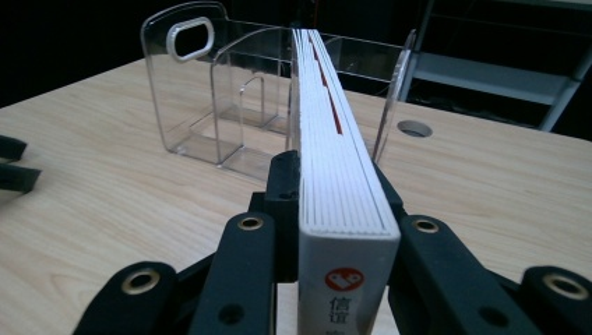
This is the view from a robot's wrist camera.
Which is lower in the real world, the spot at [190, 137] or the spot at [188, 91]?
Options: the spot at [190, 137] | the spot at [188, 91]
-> the spot at [190, 137]
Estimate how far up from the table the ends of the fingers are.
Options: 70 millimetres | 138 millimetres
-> 138 millimetres
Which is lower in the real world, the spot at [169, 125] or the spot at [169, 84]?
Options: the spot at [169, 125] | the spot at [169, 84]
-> the spot at [169, 125]
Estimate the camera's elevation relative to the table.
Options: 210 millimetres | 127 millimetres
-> 210 millimetres
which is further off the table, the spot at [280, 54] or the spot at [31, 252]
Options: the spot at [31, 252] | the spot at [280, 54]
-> the spot at [280, 54]
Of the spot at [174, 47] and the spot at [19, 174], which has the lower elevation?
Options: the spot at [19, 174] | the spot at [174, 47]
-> the spot at [19, 174]
